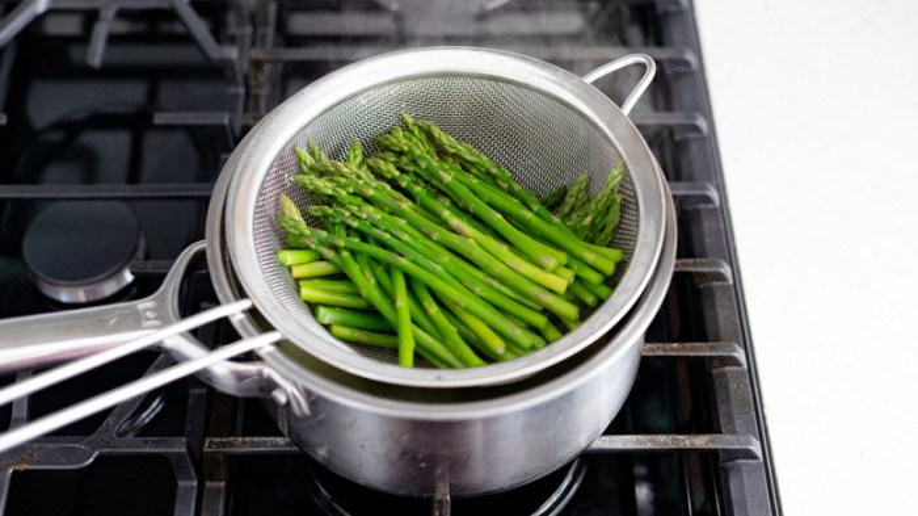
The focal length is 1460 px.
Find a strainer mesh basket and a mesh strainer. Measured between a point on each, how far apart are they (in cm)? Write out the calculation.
Strainer mesh basket: pixel (467, 118), depth ≈ 73.4 cm
Mesh strainer: pixel (484, 118), depth ≈ 73.1 cm
Gap across the image ≈ 0.9 cm
Depth gap = 73.4 - 73.1 = 0.3 cm
Distance = √(gap across the image² + depth gap²) = √(0.9² + 0.3²) = 0.9 cm
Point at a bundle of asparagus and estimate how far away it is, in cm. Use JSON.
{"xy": [445, 251], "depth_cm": 68.8}
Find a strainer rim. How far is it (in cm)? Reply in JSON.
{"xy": [438, 67], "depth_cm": 70.8}
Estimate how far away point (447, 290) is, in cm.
67.1
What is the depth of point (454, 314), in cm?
67.8
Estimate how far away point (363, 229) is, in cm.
69.0
